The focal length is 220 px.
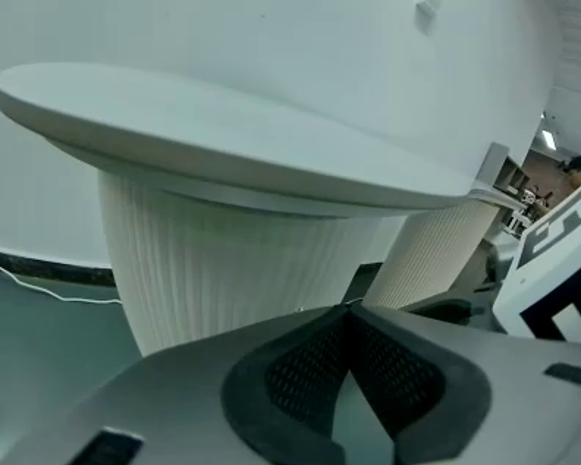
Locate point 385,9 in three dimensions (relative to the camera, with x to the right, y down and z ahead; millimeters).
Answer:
(276, -740, 465)

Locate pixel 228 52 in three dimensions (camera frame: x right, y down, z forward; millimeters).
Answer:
(-192, -470, 483)

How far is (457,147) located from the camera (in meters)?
0.922

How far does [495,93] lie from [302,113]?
48.07 inches

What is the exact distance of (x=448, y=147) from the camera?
0.899 m

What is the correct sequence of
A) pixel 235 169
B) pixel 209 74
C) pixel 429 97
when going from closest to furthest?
pixel 235 169 → pixel 209 74 → pixel 429 97

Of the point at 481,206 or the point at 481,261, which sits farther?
the point at 481,261

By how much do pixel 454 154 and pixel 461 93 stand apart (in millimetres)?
344

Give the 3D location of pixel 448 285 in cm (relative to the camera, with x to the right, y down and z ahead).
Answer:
(60.5, 23.2, 73.1)

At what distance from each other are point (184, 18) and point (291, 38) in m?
0.298

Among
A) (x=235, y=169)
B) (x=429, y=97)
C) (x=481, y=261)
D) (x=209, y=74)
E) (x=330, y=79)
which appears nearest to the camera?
(x=235, y=169)

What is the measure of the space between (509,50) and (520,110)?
556 mm

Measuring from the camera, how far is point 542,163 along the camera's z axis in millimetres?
2922

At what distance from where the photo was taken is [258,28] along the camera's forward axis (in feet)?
1.511

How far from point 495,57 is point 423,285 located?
1.290 metres

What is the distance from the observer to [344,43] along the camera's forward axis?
525 mm

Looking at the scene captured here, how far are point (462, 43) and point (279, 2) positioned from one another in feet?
2.773

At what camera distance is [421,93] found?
0.687 metres

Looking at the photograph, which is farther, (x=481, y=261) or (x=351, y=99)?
(x=481, y=261)

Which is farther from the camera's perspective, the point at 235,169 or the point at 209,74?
the point at 209,74

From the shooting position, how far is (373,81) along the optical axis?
62.2 centimetres

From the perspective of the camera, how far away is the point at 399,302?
0.821 m

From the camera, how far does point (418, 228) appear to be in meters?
0.679
